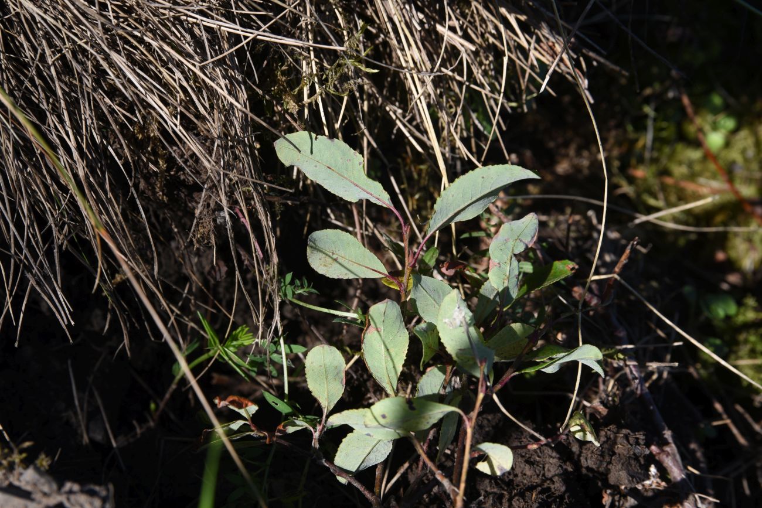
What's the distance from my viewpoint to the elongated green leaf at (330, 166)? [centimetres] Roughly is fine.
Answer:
27 centimetres.
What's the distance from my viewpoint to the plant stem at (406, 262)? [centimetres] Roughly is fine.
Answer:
27 centimetres.
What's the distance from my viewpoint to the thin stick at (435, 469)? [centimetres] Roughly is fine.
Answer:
24 centimetres.
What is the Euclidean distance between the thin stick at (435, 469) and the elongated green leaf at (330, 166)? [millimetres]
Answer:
107 millimetres.
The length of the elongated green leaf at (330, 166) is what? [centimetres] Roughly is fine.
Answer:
4 centimetres.
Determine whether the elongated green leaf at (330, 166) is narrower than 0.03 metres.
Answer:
Yes.
